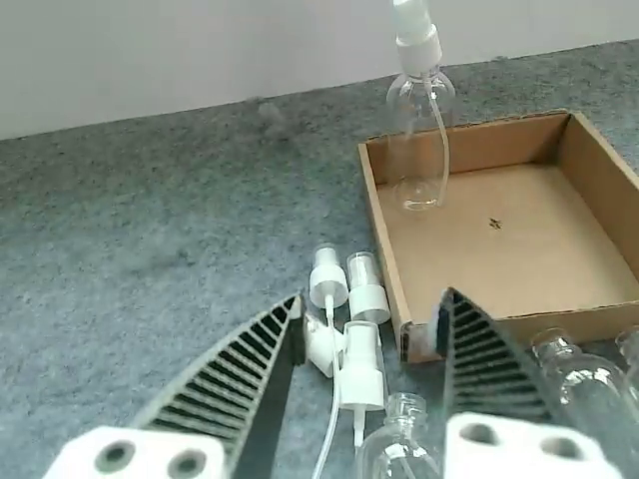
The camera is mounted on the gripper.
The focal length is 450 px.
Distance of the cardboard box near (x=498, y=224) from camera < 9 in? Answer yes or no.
No
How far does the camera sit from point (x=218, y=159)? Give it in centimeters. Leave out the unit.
38.6
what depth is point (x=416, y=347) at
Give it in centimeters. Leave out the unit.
23.2
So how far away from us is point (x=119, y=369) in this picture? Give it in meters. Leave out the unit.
0.262
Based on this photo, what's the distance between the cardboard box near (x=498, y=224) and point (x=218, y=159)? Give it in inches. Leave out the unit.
9.1
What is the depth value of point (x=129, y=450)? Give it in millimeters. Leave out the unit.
74
